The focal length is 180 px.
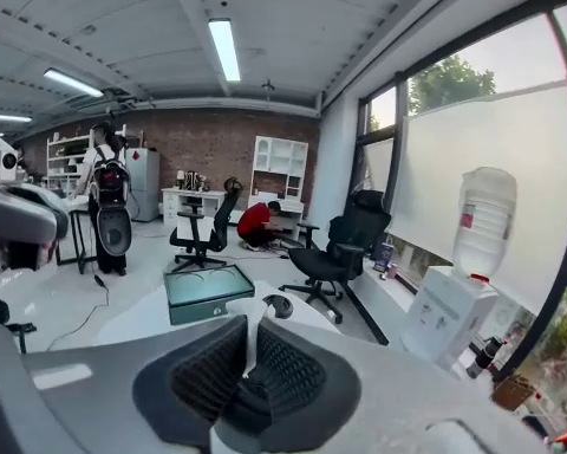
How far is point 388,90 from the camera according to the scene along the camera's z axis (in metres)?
1.837

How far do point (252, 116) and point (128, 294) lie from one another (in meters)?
3.552

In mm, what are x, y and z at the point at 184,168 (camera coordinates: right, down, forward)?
(-2028, -1256, 3281)

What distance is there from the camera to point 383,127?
2.075 m

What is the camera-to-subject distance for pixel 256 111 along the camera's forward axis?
10.386ft

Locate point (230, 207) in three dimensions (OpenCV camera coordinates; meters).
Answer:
(-0.510, -0.194, 1.685)

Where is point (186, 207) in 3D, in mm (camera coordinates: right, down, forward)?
(-1927, -404, 3206)

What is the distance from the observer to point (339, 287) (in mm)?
2027

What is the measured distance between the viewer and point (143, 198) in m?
2.844

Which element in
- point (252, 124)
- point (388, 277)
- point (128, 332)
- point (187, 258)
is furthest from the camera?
point (252, 124)

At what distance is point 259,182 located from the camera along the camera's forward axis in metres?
3.424

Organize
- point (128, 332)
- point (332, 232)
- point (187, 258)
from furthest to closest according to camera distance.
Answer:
point (332, 232) → point (187, 258) → point (128, 332)

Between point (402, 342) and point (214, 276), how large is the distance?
993mm

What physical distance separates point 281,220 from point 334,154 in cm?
150.7

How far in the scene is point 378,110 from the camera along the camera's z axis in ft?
7.031

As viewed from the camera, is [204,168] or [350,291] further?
[204,168]

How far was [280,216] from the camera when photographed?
11.248ft

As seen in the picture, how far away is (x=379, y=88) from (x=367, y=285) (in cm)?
243.4

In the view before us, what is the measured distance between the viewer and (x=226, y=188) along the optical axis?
5.861 feet

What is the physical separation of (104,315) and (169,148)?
11.248 feet

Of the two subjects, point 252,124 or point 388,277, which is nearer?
point 388,277

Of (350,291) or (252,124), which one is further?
(252,124)

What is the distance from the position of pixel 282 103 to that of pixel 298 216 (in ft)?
6.991
